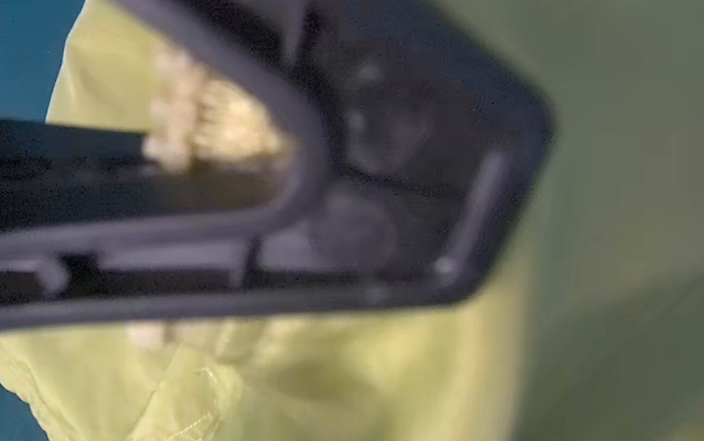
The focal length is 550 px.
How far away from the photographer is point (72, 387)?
256 millimetres

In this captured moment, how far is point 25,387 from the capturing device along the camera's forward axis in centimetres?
27.0

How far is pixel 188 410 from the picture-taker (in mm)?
221

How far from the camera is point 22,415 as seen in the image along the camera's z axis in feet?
0.975

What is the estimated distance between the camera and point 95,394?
0.252 m
